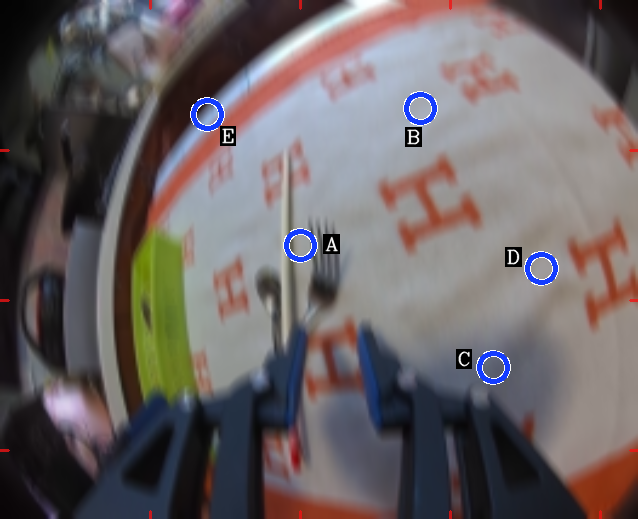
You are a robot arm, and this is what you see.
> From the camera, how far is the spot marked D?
0.087 metres
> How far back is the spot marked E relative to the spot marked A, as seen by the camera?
0.165 metres
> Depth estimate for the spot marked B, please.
0.128 metres
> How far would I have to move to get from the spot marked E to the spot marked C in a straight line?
0.506 metres
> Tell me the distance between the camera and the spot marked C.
0.094 metres
